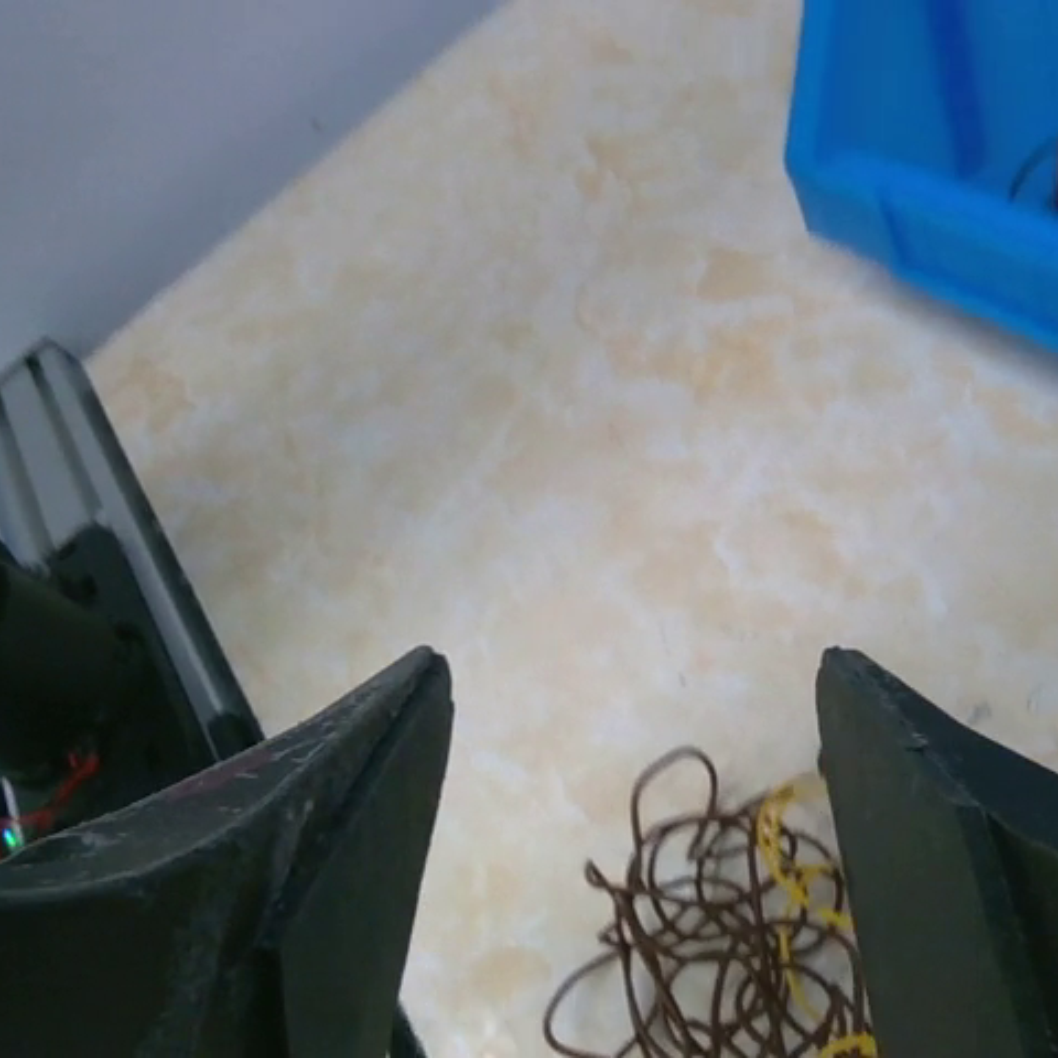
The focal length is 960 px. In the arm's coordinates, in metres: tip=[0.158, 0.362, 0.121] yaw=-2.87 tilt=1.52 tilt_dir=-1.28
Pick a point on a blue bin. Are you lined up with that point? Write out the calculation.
Blue bin: at (940, 78)
Where the gripper would land if lowered straight down: (822, 880)
Gap right in the image ≈ 0.079 m
Gap up in the image ≈ 0.230 m
Image right, in the arm's axes = (cos(yaw), sin(yaw)) = (cos(-2.87), sin(-2.87)) = (-0.963, -0.268)
Image up, in the arm's axes = (-sin(yaw), cos(yaw)) = (0.268, -0.963)
Move = gap right × image right + gap up × image up = 0.079 × (-0.963, -0.268) + 0.230 × (0.268, -0.963) = (-0.014, -0.243) m
New position = tip + move = (0.158, 0.362) + (-0.014, -0.243) = (0.144, 0.119) m
Distance to move = √((-0.014)² + (-0.243)²) = 0.243 m
Lined up (within 0.02 m)? 0.243 ≥ 0.02, so no
